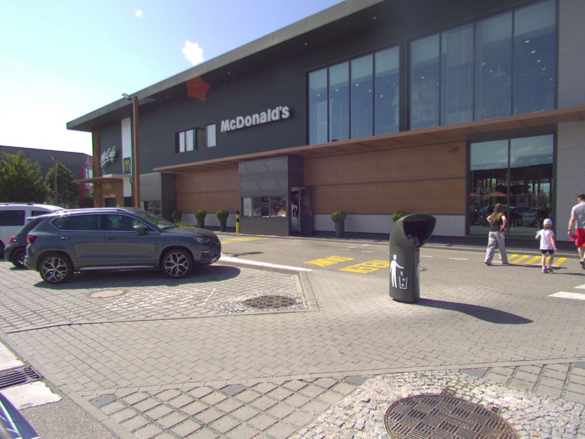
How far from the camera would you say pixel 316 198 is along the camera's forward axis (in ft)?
59.7

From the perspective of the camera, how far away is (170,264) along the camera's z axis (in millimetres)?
8474

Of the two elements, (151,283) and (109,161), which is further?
(109,161)

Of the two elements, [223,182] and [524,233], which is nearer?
[524,233]

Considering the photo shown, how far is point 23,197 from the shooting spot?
3452 cm

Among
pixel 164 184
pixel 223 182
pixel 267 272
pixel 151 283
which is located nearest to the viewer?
pixel 151 283

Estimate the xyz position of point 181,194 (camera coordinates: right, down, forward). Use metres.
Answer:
(-7.60, -1.68, 26.05)

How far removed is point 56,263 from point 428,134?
38.8 feet

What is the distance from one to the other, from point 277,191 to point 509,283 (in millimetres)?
12442

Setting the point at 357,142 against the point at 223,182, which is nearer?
the point at 357,142

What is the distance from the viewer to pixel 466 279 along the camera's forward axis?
7720 millimetres

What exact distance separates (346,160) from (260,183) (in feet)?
15.3

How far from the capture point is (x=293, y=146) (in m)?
19.0

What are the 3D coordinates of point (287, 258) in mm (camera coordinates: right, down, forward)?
(-168, 1195, 12085)

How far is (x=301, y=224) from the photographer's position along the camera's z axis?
1868 cm

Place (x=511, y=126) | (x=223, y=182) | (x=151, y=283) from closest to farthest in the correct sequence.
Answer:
(x=151, y=283), (x=511, y=126), (x=223, y=182)

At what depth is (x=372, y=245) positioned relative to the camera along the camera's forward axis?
14.8 m

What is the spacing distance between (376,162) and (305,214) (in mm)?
4804

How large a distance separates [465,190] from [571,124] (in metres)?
3.65

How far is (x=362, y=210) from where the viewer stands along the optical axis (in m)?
16.5

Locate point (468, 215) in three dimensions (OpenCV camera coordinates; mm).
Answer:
(6403, -150, 13568)

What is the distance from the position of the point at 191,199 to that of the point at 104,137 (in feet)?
48.2

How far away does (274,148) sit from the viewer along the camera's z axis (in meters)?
20.0
